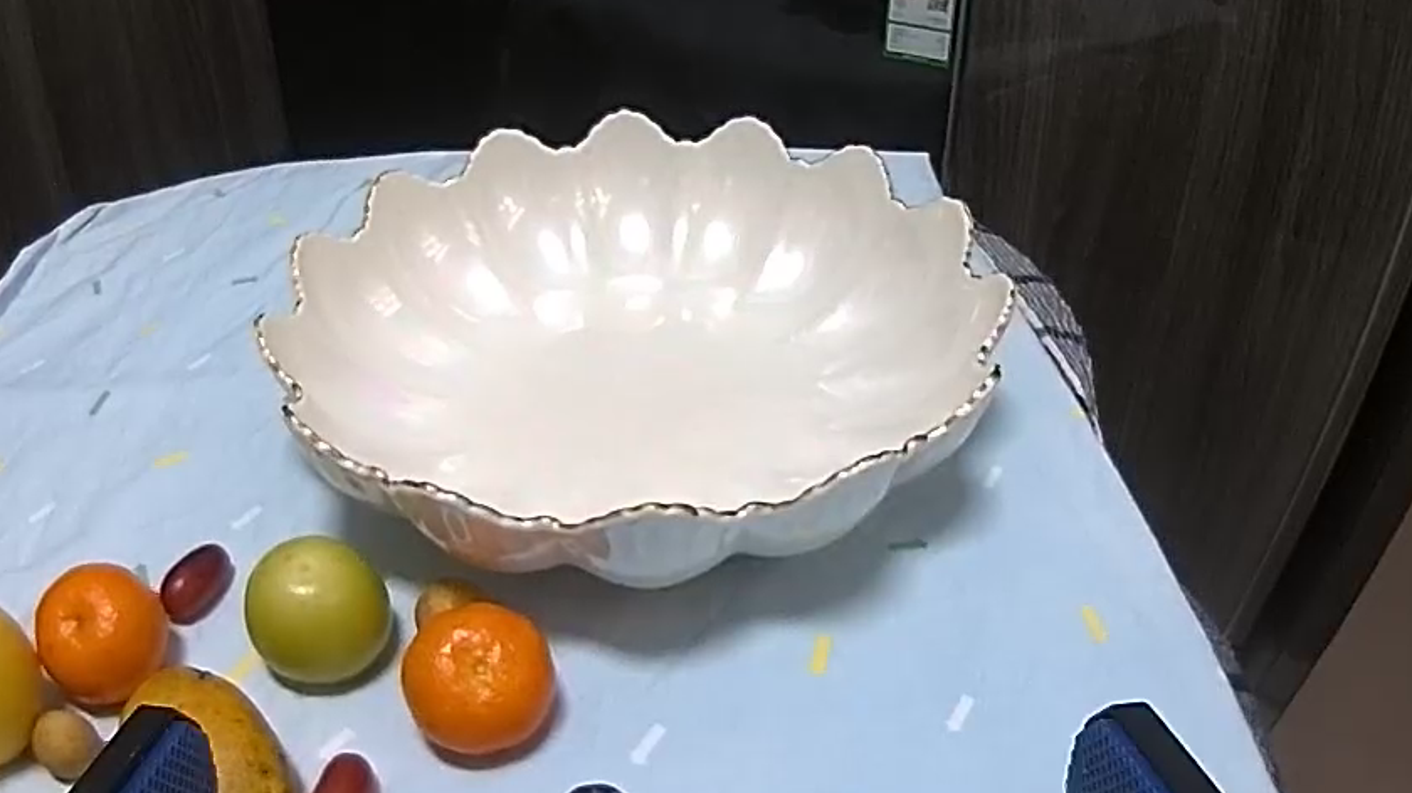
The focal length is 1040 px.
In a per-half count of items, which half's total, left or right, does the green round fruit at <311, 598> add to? Left
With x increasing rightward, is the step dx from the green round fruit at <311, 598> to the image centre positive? Yes
